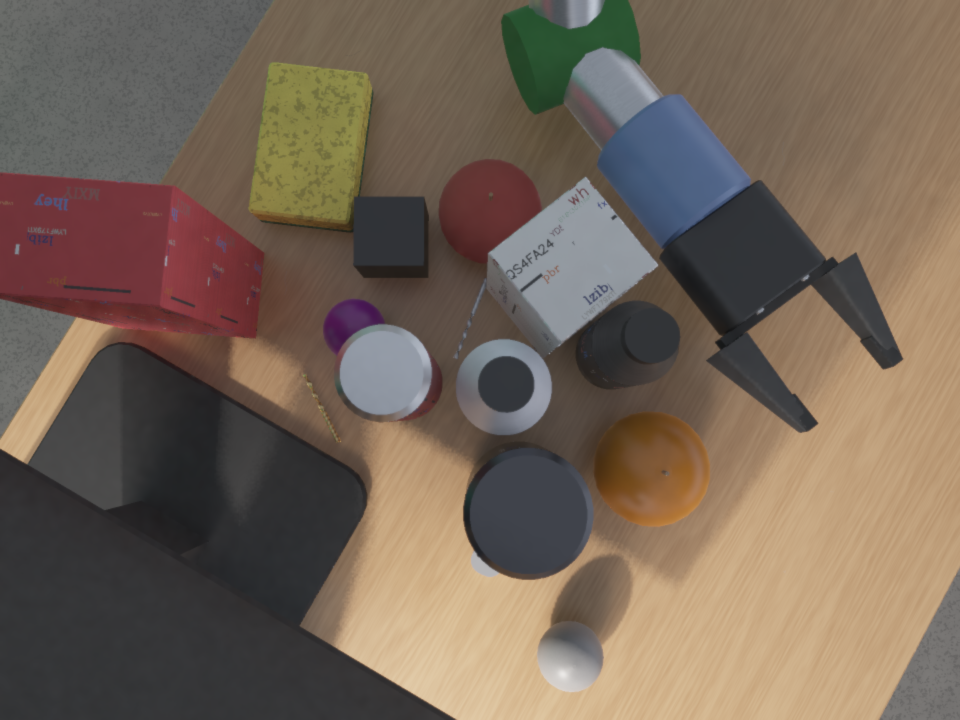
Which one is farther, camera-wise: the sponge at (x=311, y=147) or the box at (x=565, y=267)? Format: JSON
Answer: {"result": "sponge"}
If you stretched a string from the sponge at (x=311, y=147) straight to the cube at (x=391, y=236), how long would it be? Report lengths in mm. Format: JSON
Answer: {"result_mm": 89}
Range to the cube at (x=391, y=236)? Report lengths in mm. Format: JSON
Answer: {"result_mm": 505}
